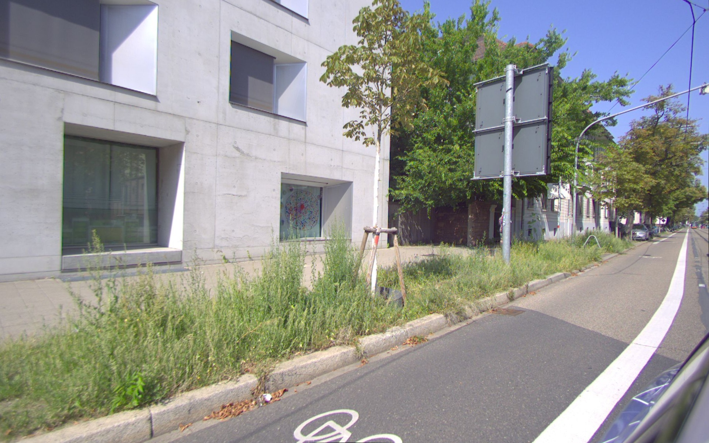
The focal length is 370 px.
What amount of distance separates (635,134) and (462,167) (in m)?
25.3

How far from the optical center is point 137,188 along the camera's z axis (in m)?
9.96

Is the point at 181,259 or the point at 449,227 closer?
the point at 181,259

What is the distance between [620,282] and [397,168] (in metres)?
10.9

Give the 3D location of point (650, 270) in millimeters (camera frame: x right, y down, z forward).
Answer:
(9946, 1679, 12140)

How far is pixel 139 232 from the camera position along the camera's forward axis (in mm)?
9985

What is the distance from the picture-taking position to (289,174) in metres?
11.7

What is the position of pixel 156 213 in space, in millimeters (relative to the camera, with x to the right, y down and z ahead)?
(-5395, -100, 10254)

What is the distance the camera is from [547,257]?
1134cm

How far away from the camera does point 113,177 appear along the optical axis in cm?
952

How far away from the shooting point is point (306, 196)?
13.0 m

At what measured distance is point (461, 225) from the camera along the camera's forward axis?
18.4 metres

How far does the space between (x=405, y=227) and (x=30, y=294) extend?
13807 millimetres

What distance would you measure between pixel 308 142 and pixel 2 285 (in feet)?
27.1

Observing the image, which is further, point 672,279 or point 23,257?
point 672,279

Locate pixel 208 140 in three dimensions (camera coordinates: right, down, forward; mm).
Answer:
(-3746, -1954, 9702)

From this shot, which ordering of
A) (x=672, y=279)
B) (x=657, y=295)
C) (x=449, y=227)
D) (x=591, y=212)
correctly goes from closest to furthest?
(x=657, y=295) → (x=672, y=279) → (x=449, y=227) → (x=591, y=212)

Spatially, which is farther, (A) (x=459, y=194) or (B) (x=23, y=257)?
(A) (x=459, y=194)

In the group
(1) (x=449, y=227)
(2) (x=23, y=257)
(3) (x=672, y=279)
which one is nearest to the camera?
(2) (x=23, y=257)

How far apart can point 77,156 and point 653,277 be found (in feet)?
51.2

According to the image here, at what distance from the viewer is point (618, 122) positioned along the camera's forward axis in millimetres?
15971

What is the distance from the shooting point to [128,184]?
9.78 meters

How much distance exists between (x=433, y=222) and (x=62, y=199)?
15.6m
